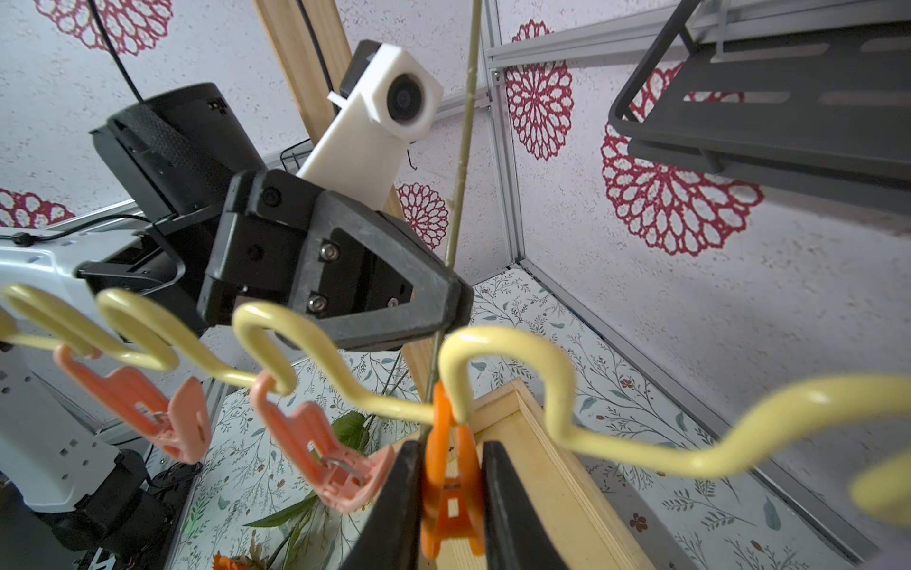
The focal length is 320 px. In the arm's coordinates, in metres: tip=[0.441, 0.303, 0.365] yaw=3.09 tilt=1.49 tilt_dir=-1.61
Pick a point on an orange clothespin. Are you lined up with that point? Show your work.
Orange clothespin: pixel (441, 527)
Where the gripper would land if lowered vertically: (453, 461)
Offset right in the image ≈ -0.003 m
Offset up in the image ≈ -0.016 m
Image right, in the arm's axes = (cos(yaw), sin(yaw)) = (cos(3.09), sin(3.09)) = (-0.999, 0.052)
Image up, in the arm's axes = (-sin(yaw), cos(yaw)) = (-0.052, -0.999)
Move = offset right × image right + offset up × image up = -0.003 × (-0.999, 0.052) + (-0.016) × (-0.052, -0.999) = (0.004, 0.016) m
Goal = tip + move = (0.441, 0.303) + (0.004, 0.016) = (0.445, 0.319) m
Distance to move = √(0.004² + 0.016²) = 0.016 m
Lined up (within 0.02 m)? 0.016 < 0.02, so yes
